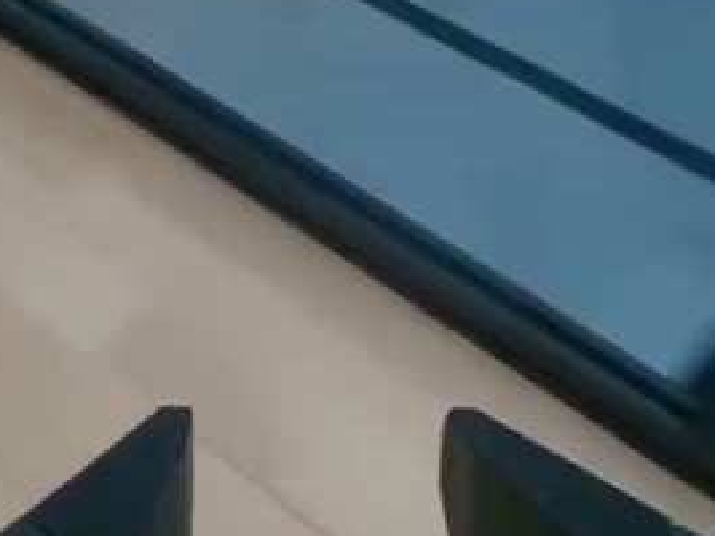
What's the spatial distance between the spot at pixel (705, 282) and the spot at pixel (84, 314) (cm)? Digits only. 144.0
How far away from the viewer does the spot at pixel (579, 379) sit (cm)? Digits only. 33.1
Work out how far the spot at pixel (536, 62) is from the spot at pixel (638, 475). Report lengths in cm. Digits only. 165.7
